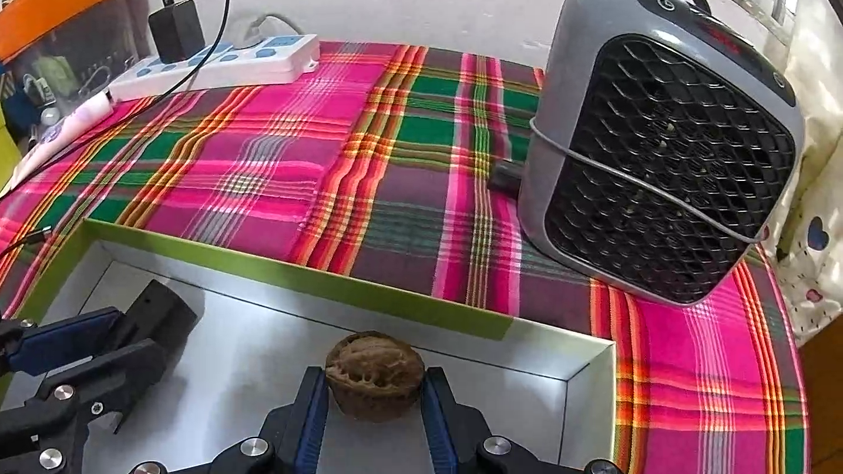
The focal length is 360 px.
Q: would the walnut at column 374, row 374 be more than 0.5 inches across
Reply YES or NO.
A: YES
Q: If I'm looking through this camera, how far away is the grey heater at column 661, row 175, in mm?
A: Its depth is about 92 millimeters.
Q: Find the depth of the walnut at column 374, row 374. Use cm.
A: Roughly 10.6 centimeters from the viewpoint.
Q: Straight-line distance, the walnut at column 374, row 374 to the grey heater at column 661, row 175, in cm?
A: My estimate is 12.2 centimeters.
